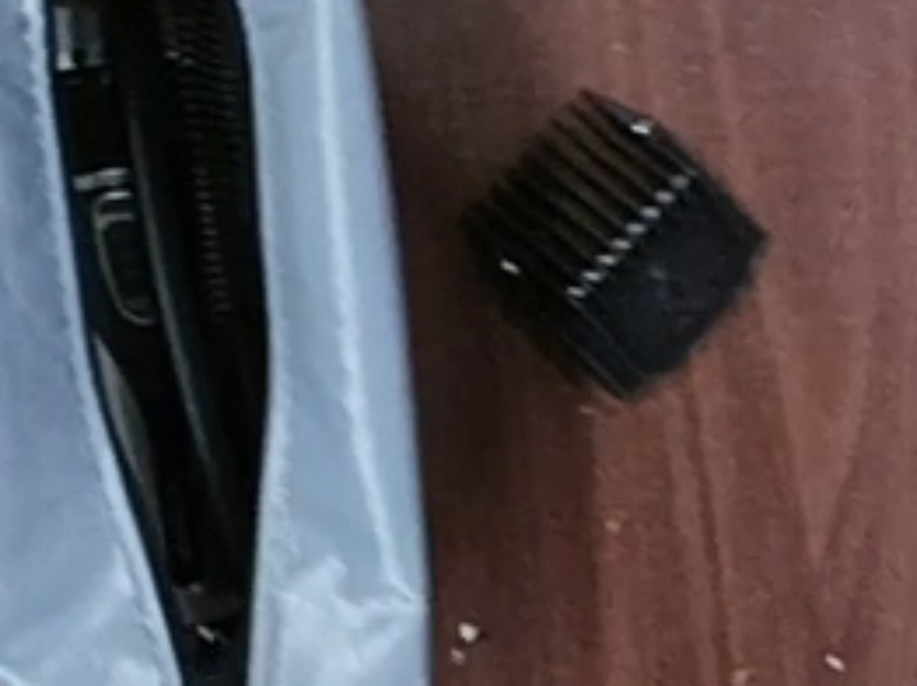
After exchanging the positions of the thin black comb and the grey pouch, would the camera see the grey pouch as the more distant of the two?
Yes.
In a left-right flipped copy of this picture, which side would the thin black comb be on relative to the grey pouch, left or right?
Left.
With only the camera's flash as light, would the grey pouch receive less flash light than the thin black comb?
No.
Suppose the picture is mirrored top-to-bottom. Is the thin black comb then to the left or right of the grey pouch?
Right.
